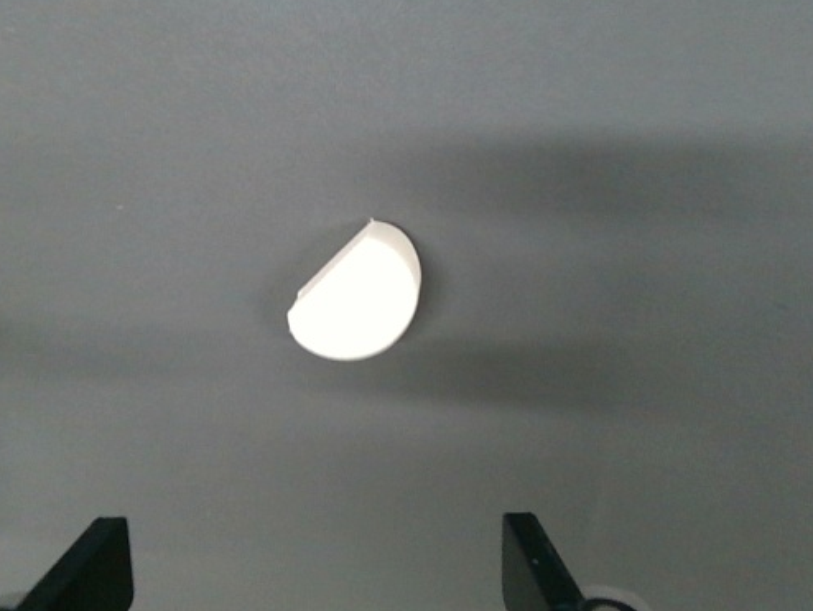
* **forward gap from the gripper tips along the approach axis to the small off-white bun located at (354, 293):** 11.0 centimeters
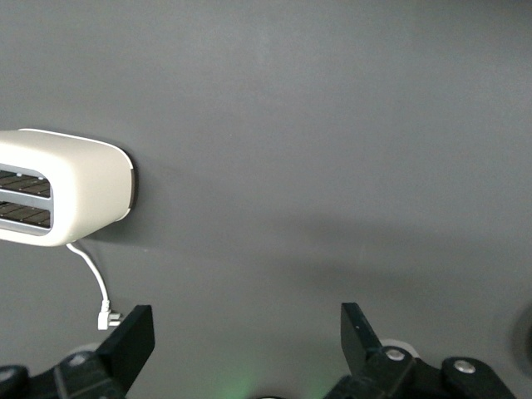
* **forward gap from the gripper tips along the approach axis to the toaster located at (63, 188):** 24.3 centimeters
